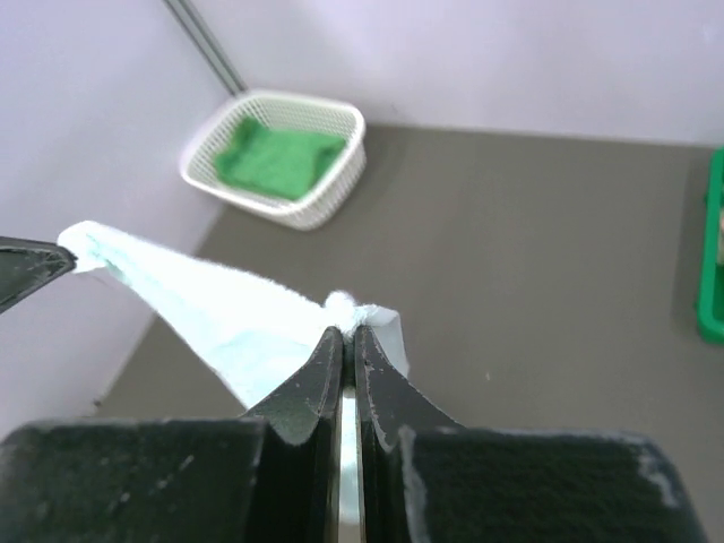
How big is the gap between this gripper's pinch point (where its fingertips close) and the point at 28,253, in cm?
19.4

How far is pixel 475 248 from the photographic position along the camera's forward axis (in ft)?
2.103

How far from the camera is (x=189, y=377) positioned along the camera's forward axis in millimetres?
702

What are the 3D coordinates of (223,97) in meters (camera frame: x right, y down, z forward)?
(-0.285, -0.365, 0.907)

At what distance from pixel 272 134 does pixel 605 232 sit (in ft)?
2.123

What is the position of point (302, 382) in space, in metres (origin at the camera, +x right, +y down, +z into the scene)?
(-0.013, 0.023, 0.094)

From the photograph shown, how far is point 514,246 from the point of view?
622 millimetres

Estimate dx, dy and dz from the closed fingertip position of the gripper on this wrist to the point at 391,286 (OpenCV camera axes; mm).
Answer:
(48, -3, 509)

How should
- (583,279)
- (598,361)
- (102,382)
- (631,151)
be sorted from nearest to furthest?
(598,361) < (583,279) < (631,151) < (102,382)

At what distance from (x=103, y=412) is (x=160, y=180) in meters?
0.421

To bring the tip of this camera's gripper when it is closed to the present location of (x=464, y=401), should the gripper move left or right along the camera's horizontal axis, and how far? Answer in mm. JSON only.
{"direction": "right", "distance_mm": 129}

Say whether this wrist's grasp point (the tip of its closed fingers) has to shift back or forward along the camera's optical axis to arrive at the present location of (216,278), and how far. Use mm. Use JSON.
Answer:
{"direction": "forward", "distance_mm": 46}

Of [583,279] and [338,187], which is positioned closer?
[583,279]

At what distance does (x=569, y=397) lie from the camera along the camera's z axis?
503mm

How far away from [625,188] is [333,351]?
2.070 ft

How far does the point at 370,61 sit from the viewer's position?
0.721 metres

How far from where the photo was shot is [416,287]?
0.642 meters

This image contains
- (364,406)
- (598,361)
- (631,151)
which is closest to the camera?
(364,406)

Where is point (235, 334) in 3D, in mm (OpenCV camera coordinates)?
(-58, 27, 203)

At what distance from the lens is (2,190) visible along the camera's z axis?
0.628 m

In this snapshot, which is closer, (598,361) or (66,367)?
(598,361)

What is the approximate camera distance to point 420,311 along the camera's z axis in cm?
62.2

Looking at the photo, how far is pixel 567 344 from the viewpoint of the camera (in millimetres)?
533

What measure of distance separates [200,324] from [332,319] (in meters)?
0.094

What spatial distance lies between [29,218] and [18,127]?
13.2 centimetres

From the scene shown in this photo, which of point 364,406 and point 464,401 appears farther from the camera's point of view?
point 464,401

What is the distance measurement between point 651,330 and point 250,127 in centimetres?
79.1
